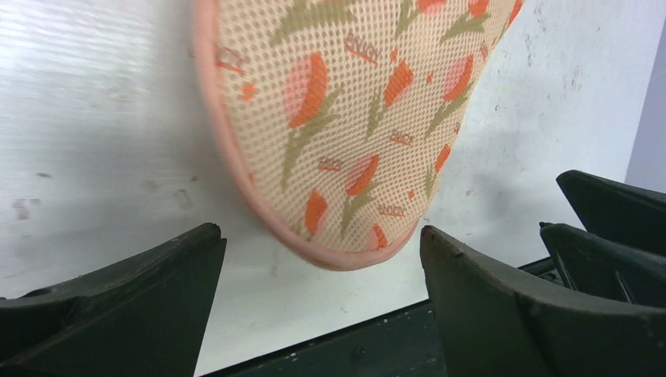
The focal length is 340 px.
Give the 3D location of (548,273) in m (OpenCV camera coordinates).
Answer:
(0.281, 0.104, 0.434)

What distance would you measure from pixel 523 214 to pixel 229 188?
1.097 feet

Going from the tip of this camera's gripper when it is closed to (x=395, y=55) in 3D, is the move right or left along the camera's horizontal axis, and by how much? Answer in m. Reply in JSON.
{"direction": "right", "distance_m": 0.035}

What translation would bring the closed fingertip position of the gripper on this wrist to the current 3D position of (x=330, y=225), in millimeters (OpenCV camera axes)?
(5, -1, 17)

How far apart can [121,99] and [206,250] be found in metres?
0.081

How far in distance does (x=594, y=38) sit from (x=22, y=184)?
1.737 feet

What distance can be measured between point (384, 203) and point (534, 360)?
134mm

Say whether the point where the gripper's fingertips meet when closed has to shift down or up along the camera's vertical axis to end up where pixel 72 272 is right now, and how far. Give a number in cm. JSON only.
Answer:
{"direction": "down", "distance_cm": 1.9}

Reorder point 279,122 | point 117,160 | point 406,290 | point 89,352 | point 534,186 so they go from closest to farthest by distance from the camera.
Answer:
1. point 89,352
2. point 279,122
3. point 117,160
4. point 406,290
5. point 534,186

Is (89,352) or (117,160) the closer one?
(89,352)

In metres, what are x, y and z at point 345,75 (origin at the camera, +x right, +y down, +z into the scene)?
(0.006, -0.049, 0.143)

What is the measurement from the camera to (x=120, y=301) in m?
0.078

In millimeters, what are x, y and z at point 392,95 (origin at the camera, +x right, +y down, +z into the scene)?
(30, -48, 167)

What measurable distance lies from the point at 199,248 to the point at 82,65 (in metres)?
0.094

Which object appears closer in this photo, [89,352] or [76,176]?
[89,352]

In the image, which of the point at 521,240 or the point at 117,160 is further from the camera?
the point at 521,240

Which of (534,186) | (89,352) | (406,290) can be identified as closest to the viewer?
(89,352)

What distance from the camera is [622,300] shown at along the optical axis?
0.555ft

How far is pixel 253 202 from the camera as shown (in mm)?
130

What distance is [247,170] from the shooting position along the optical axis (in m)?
0.124

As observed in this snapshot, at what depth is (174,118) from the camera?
6.41 inches

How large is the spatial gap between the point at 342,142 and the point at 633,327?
0.125m

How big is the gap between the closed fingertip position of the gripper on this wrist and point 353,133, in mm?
48

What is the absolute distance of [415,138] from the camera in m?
0.195

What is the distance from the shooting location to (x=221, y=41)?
0.110 metres

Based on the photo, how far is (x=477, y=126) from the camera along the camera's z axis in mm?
298

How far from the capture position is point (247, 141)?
12.2cm
